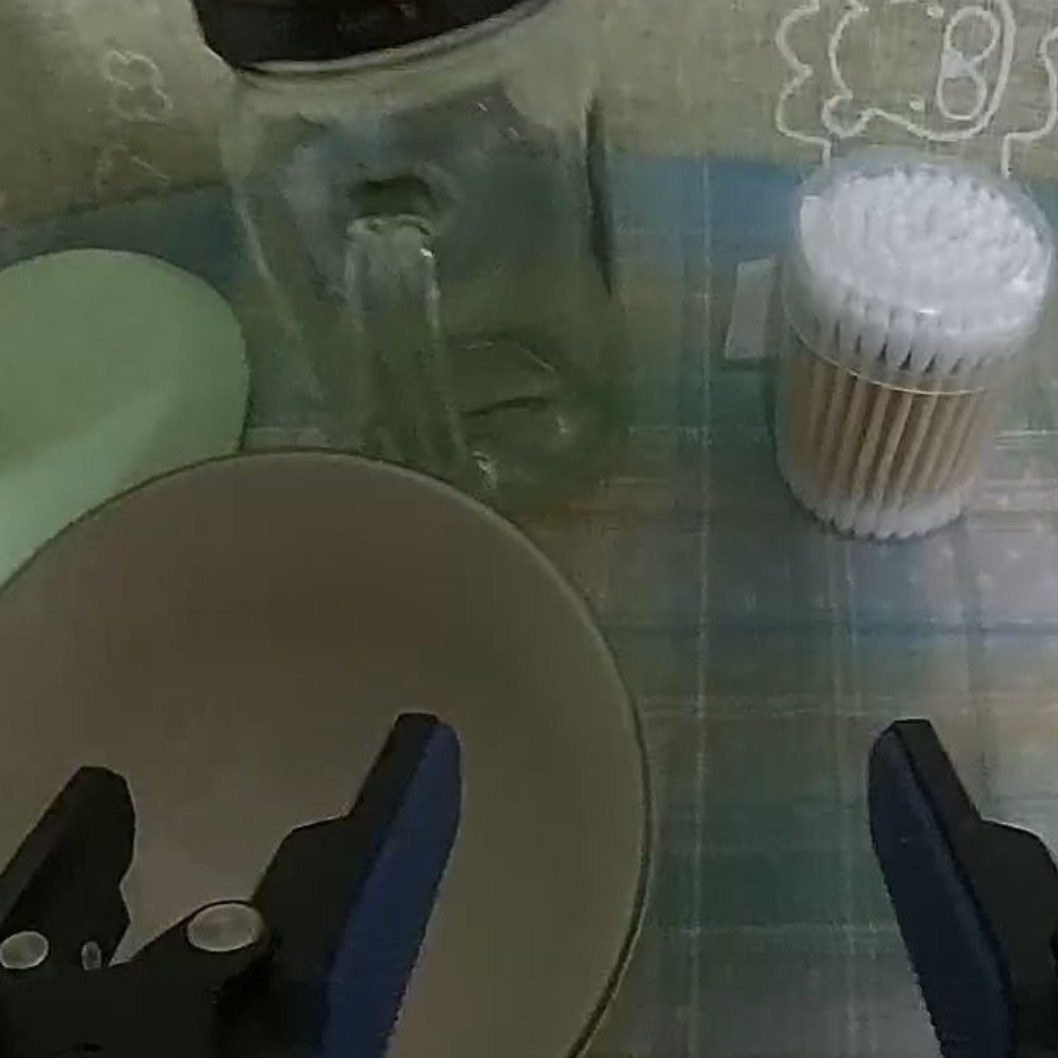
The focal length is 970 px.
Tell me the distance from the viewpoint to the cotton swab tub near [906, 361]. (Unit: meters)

About 0.184 meters.

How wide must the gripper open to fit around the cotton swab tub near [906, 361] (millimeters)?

Roughly 51 millimeters.

